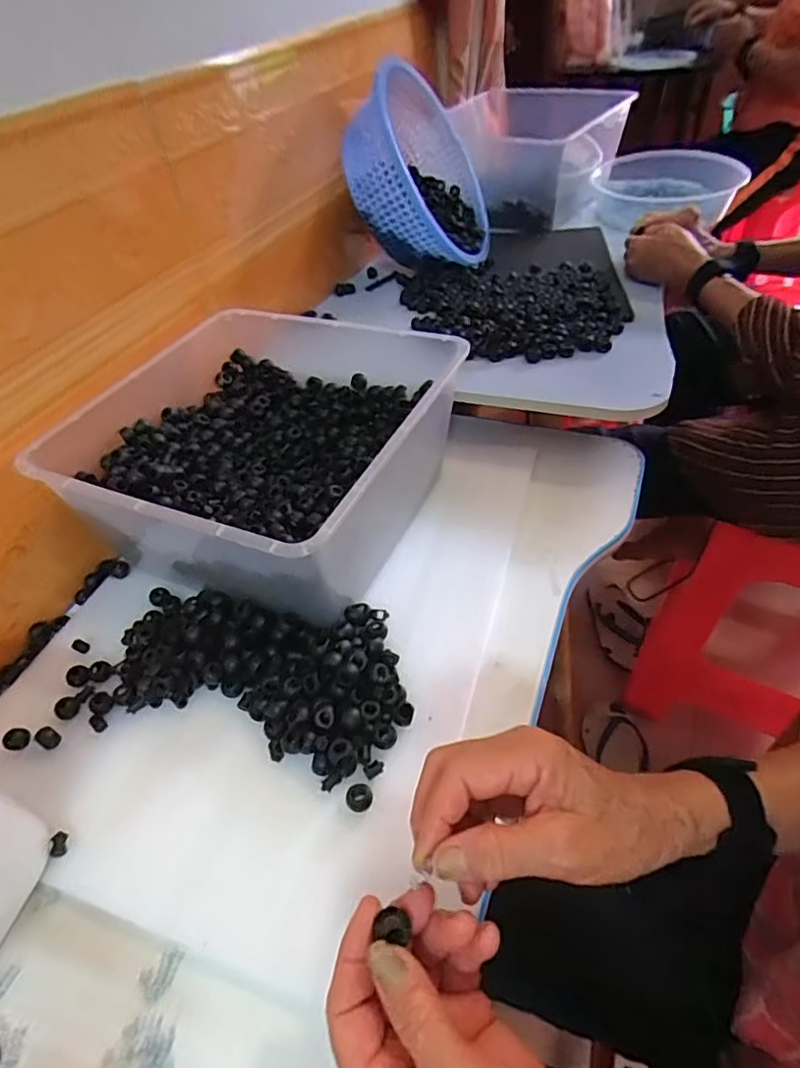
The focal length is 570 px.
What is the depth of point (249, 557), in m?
0.49
